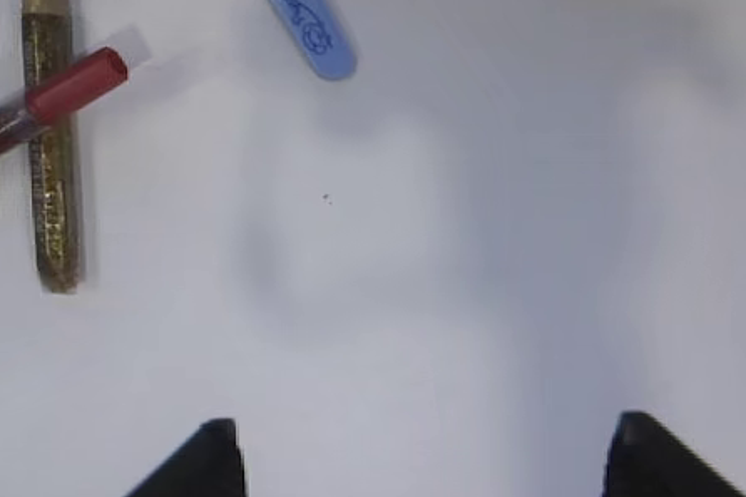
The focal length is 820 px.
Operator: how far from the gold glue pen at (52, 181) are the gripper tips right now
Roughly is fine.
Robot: 22 cm.
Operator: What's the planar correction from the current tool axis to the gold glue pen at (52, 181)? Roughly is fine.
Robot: 13 cm left, 2 cm down.
